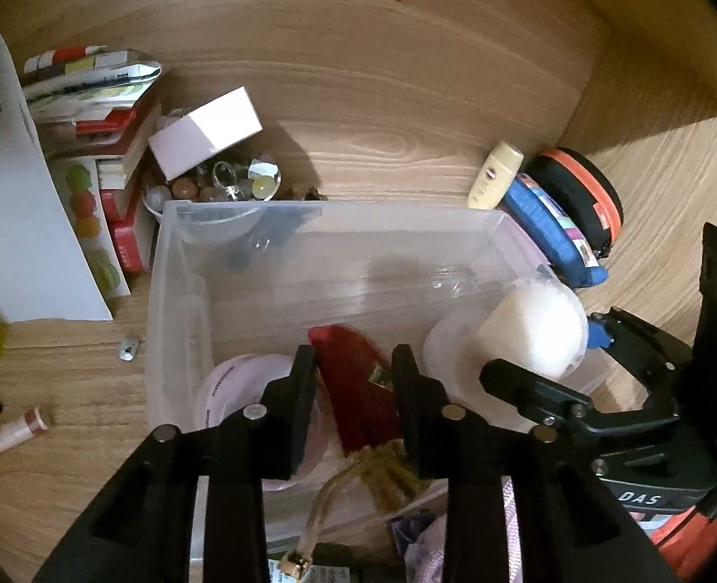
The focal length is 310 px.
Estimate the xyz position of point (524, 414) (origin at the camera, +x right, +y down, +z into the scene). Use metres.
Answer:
(0.067, 0.051, 0.105)

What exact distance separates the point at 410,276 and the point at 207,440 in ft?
0.707

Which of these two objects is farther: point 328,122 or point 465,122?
point 465,122

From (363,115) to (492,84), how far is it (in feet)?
0.522

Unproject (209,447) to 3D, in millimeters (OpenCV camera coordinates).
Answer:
(-41, 44, 70)

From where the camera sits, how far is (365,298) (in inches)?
9.18

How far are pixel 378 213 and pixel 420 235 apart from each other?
0.046 meters

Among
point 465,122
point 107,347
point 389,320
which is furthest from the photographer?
point 465,122

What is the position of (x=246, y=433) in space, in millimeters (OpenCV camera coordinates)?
(-28, 36, 69)

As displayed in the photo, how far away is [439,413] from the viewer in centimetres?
7.9

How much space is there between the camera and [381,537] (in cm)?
12.9

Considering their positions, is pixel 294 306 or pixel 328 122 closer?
pixel 294 306

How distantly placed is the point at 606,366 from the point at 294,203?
0.758 ft

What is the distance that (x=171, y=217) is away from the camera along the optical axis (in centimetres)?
13.1

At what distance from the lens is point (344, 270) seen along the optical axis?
228 millimetres

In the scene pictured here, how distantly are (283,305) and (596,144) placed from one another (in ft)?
1.491

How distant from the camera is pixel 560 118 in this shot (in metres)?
0.322

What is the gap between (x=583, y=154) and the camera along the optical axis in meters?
0.325

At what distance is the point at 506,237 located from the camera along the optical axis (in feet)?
0.782

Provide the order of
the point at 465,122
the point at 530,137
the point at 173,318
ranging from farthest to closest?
the point at 530,137 → the point at 465,122 → the point at 173,318

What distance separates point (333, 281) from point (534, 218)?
25.4 centimetres

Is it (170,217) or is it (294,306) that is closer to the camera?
(170,217)

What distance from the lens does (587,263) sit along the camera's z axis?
0.278 metres
